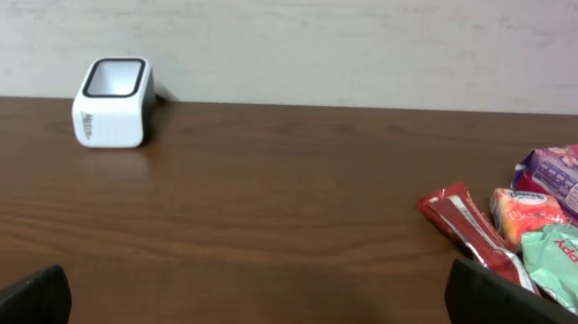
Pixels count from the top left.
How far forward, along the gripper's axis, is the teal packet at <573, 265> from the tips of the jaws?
14.0 centimetres
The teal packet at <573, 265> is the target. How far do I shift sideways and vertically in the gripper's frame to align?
right by 22.9 centimetres, down by 10.7 centimetres
